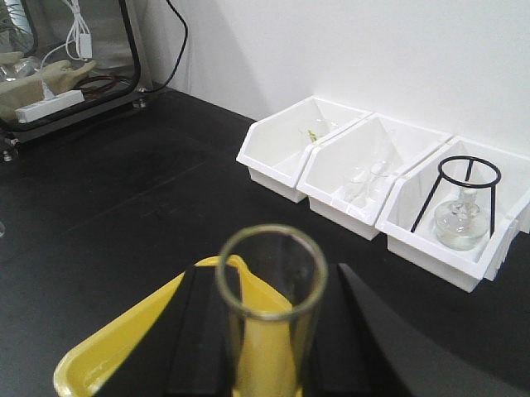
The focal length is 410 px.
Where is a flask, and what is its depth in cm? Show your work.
Position in the image: (460, 221)
Opposite edges: (439, 240), (479, 208)
Size in pixels = √((479 - 439)² + (240 - 208)²) = 51 px
Actual size ≈ 7.5 cm
Depth = focal length · actual size / size in pixels = 410 · 7.5 / 51 = 60.3 cm
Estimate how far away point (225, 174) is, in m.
0.87
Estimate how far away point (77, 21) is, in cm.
100.7
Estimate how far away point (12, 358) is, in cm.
53.0
